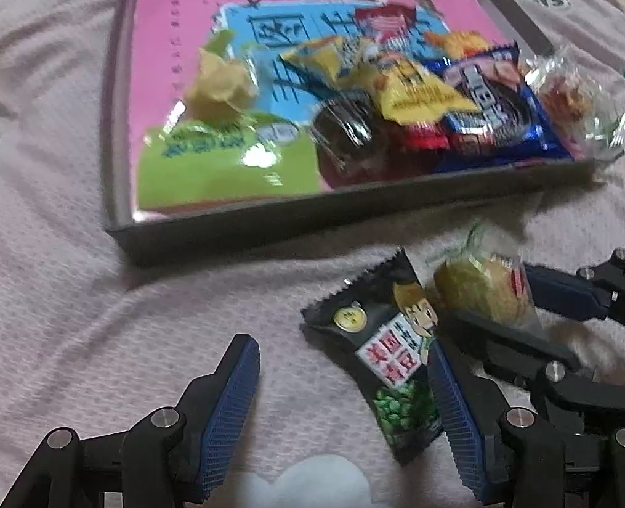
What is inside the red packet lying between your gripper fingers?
That packet is mostly black, with green peas pictured on it.

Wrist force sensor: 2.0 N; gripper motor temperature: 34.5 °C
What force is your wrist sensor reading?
My wrist force sensor reads 2.0 N.

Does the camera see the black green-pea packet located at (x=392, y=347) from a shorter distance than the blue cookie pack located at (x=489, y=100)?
yes

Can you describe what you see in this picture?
Your gripper is over a small snack packet beside a clear-wrapped item, with a shallow box of assorted wrapped snacks behind them.

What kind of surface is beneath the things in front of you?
A wrinkled, pale greyish cloth.

